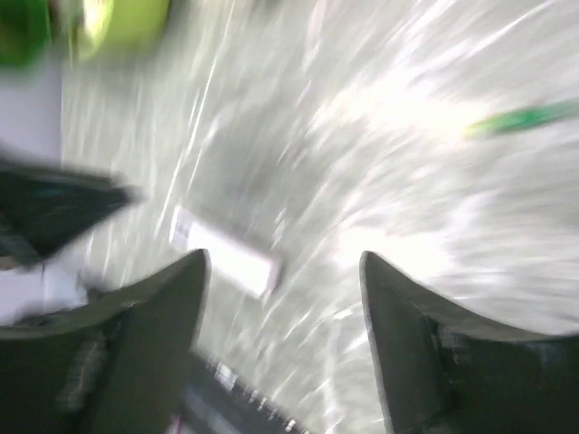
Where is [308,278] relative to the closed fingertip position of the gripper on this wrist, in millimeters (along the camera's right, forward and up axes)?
(17, 183, -40)

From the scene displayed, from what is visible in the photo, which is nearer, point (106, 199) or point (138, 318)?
point (138, 318)

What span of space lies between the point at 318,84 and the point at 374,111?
60 mm

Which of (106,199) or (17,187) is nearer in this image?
(17,187)

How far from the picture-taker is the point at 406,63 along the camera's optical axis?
0.886 feet

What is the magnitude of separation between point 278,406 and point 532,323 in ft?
0.826

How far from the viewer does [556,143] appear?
0.721 feet

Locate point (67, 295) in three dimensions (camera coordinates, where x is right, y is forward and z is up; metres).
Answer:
(-0.411, 0.634, -0.144)

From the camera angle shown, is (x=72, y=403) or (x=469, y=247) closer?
(x=72, y=403)

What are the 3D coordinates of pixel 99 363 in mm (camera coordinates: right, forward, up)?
(-38, 69, -29)

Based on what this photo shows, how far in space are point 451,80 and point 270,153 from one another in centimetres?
17.3

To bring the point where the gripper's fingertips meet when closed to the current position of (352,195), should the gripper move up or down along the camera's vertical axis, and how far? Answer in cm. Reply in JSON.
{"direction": "up", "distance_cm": 3.5}

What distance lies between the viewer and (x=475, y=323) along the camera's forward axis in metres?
0.075

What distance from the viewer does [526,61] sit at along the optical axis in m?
0.226

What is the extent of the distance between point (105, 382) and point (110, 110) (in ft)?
1.765

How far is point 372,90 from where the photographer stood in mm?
287

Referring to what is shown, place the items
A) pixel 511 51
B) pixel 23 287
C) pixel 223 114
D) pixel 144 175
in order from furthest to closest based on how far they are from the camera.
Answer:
pixel 23 287
pixel 144 175
pixel 223 114
pixel 511 51

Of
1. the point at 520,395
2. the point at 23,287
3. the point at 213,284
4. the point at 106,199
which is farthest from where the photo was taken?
the point at 23,287

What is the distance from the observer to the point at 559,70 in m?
0.217

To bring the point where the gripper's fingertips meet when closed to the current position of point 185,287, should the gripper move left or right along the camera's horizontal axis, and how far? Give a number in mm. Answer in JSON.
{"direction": "left", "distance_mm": 32}

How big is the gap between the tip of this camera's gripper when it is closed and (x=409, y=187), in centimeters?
16.1

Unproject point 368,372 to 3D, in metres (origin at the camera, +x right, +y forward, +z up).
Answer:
(0.062, 0.303, -0.135)

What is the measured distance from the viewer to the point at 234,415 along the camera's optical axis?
401 mm

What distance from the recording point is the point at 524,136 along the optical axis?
0.229m

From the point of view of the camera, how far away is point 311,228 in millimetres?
328

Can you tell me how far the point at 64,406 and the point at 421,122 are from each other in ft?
0.870

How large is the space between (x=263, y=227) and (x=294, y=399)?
17.3 cm
